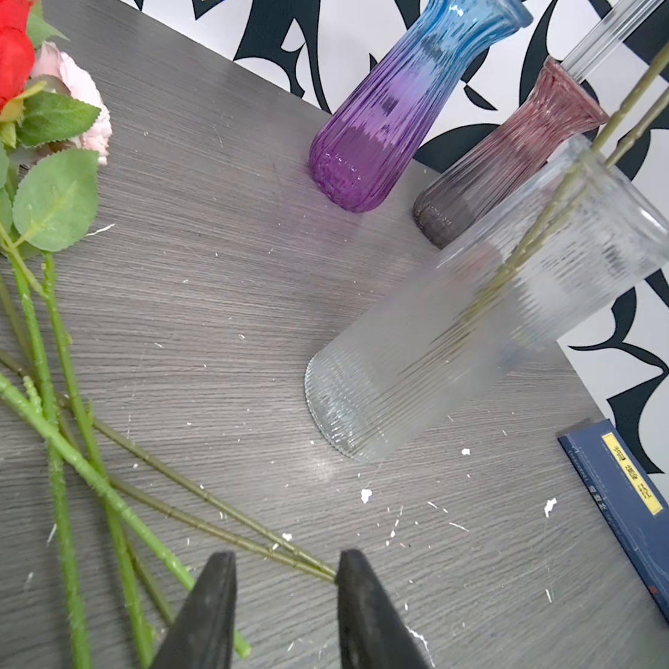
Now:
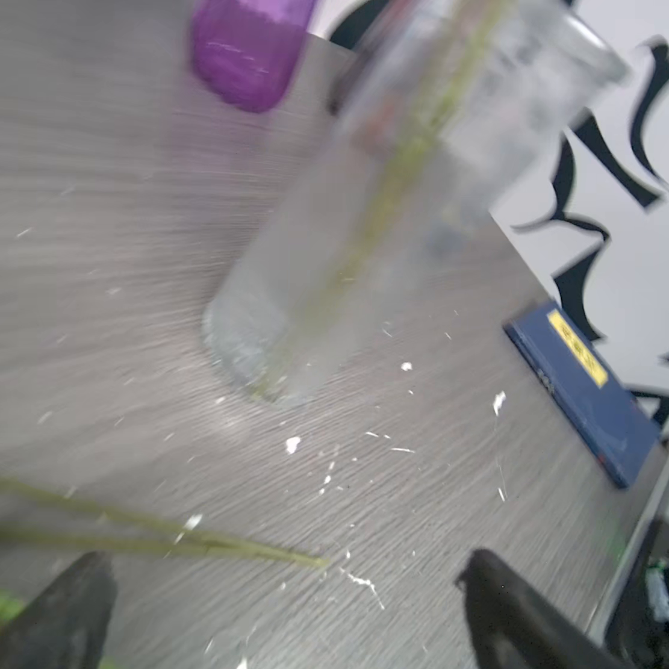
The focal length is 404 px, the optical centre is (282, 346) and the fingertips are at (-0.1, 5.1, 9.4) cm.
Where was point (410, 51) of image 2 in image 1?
[510, 211]
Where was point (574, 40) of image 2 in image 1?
[643, 222]
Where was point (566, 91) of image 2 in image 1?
[635, 255]
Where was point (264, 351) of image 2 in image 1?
[352, 412]
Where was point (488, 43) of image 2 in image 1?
[573, 211]
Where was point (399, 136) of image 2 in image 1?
[490, 274]
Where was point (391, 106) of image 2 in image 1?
[487, 252]
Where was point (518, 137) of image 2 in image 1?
[589, 284]
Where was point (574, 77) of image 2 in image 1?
[642, 246]
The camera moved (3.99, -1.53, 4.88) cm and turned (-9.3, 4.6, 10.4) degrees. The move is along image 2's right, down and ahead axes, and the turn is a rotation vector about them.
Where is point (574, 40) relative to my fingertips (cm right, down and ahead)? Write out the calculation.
Same point in image 1: (643, 222)
Lens distortion: small, but non-square pixels can throw off triangulation
Depth ≈ 11.5 cm
Right of the camera ≈ 8.3 cm
Down from the camera ≈ -8.2 cm
From the fingertips = (right, down, depth) − fingertips = (8.3, -8.2, 11.5) − (-0.1, 5.1, 9.4) = (8.4, -13.3, 2.1) cm
Is that point where the fingertips would close? no
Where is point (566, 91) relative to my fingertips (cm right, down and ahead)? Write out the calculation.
Same point in image 1: (635, 255)
Lens distortion: small, but non-square pixels can throw off triangulation
Depth ≈ 12.5 cm
Right of the camera ≈ 8.8 cm
Down from the camera ≈ -7.4 cm
From the fingertips = (right, down, depth) − fingertips = (8.8, -7.4, 12.5) − (-0.1, 5.1, 9.4) = (8.9, -12.5, 3.1) cm
Is that point where the fingertips would close? no
